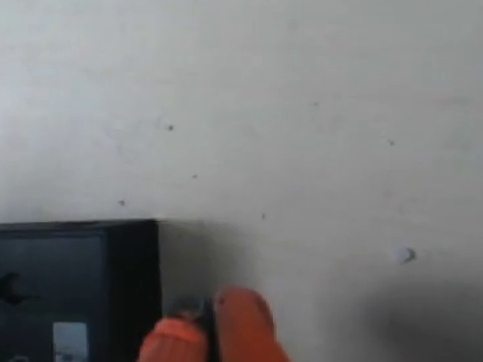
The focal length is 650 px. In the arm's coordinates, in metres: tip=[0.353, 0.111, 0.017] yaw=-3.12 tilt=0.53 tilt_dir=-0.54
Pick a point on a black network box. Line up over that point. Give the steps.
Black network box: pixel (47, 308)
Going straight down, the gripper lands at: (276, 296)
Gap right in the picture ≈ -0.042 m
Gap up in the picture ≈ -0.002 m
Picture right, in the arm's axes = (cos(yaw), sin(yaw)) = (cos(-3.12), sin(-3.12)) = (-1.000, -0.022)
Picture up, in the arm's axes = (-sin(yaw), cos(yaw)) = (0.022, -1.000)
Move = gap right · picture right + gap up · picture up = -0.042 · (-1.000, -0.022) + (-0.002) · (0.022, -1.000) = (0.042, 0.003) m
Goal = tip + move = (0.353, 0.111) + (0.042, 0.003) = (0.395, 0.114) m
Length of the move = √(0.042² + 0.003²) = 0.042 m
Already lined up (within 0.02 m)? 0.042 ≥ 0.02, so no
